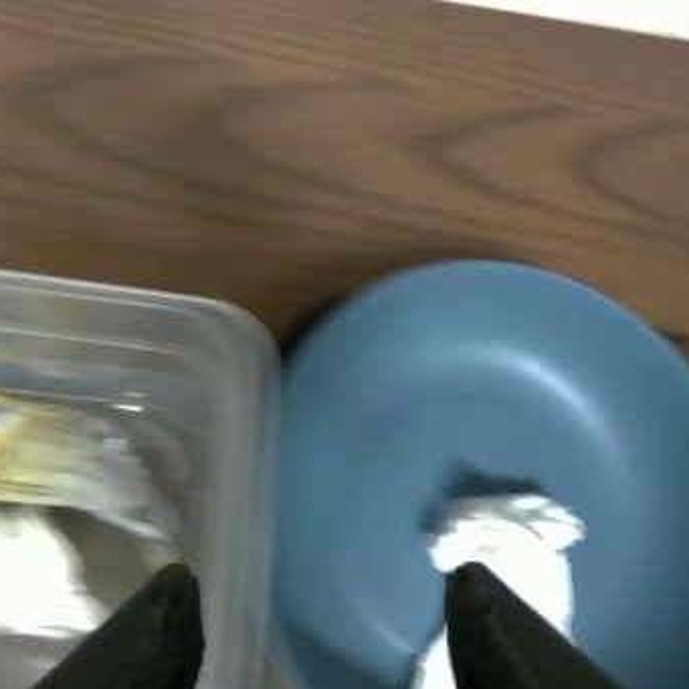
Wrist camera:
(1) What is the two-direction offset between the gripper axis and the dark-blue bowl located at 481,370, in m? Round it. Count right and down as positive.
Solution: [0.07, 0.06]
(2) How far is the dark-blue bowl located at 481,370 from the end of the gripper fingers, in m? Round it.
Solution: 0.22
